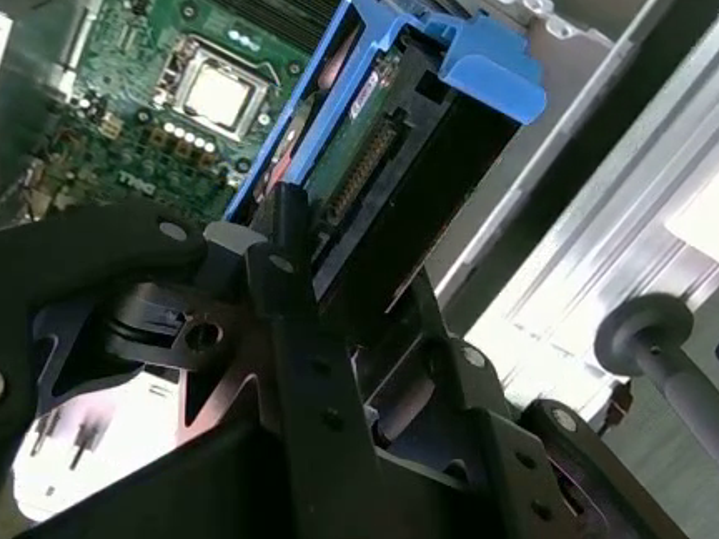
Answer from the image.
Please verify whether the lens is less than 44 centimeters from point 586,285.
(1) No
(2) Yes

(1)

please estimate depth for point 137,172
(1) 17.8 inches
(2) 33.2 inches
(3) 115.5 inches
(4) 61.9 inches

(1)

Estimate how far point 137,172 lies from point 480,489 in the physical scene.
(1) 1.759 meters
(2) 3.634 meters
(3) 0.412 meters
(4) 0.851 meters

(3)

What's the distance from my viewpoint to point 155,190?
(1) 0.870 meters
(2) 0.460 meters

(2)

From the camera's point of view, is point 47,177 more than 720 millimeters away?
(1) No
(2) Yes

(1)

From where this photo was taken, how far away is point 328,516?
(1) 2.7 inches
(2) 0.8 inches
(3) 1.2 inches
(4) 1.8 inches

(1)

